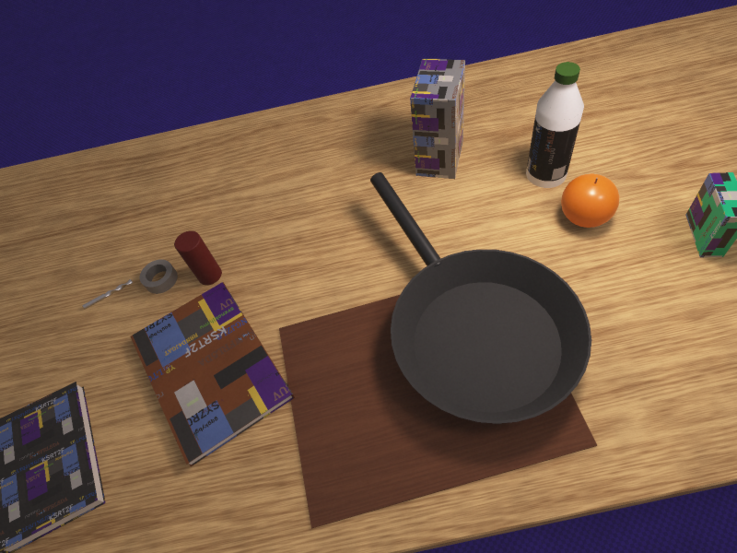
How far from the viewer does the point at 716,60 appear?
3.059ft

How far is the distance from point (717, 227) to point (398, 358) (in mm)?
439

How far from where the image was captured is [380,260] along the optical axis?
782 millimetres

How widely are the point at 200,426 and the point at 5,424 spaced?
0.269m

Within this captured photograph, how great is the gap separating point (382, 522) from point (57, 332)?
21.84 inches

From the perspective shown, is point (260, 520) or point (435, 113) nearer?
point (260, 520)

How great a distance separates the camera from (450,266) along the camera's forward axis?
71.8 centimetres

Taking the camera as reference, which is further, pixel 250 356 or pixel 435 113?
pixel 435 113

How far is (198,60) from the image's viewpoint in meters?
2.416

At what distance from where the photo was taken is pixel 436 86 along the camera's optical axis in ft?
2.458

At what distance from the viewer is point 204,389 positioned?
68.4cm

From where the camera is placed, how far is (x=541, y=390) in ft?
2.084

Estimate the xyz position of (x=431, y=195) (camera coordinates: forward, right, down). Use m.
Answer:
(0.841, 0.101, -0.129)

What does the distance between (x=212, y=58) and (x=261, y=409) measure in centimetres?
218.3

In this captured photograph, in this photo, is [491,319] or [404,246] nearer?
[491,319]

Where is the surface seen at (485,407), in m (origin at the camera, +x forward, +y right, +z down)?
(0.632, 0.140, 0.158)

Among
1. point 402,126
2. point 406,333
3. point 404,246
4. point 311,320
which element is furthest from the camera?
point 402,126

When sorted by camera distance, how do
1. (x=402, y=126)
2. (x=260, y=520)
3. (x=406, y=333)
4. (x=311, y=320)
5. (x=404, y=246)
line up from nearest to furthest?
(x=260, y=520), (x=406, y=333), (x=311, y=320), (x=404, y=246), (x=402, y=126)

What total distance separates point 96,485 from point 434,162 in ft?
2.113

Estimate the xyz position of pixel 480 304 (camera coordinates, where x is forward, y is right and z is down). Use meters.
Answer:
(0.712, 0.152, 0.038)

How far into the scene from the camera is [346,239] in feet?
2.669

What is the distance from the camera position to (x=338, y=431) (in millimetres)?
643

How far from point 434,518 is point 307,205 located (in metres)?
0.507
